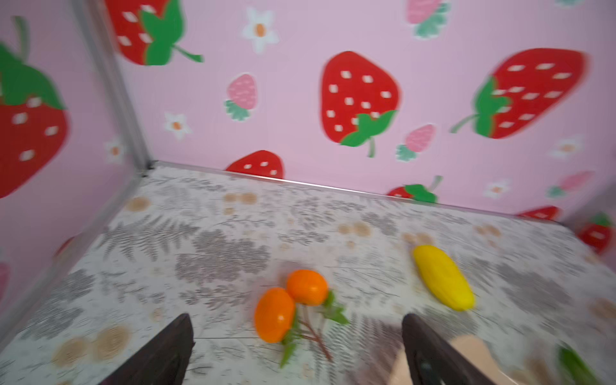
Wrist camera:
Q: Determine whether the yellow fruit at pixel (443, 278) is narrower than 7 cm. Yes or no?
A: Yes.
